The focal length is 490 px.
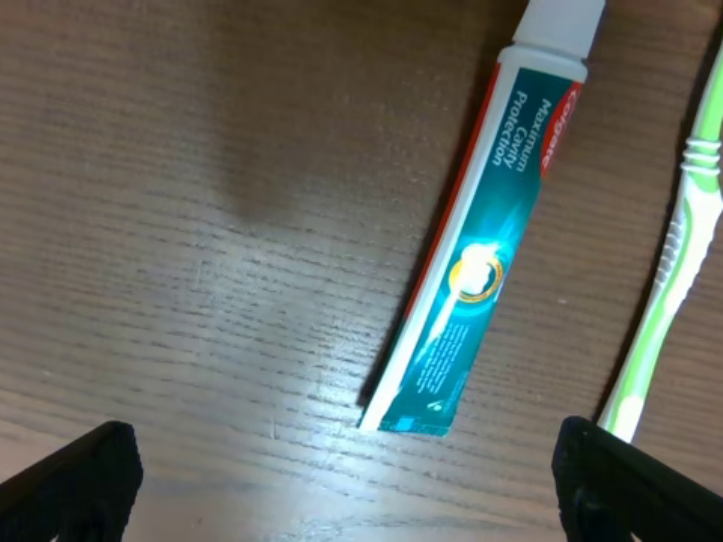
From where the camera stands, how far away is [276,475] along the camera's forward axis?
186 millimetres

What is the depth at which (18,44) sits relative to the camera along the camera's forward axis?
128 millimetres

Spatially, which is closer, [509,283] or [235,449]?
[509,283]

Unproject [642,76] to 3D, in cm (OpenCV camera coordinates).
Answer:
(7.7, -5.3, 13.7)

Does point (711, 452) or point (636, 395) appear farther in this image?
point (711, 452)

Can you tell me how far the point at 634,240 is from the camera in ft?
0.508

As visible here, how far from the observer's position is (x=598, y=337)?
16.7 cm

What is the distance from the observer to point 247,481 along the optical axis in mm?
187

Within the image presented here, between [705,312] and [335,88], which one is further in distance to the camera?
[705,312]

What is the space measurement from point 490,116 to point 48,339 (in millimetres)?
157

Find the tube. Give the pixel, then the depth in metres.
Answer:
(473, 256), 0.135 metres

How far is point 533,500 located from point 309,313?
118 millimetres

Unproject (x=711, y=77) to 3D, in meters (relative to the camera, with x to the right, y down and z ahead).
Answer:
(0.092, -0.051, 0.133)

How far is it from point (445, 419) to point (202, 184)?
0.112 meters

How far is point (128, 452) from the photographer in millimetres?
90

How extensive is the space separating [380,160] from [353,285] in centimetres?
4.0

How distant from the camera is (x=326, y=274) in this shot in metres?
0.156

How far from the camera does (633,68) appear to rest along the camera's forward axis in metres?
0.137
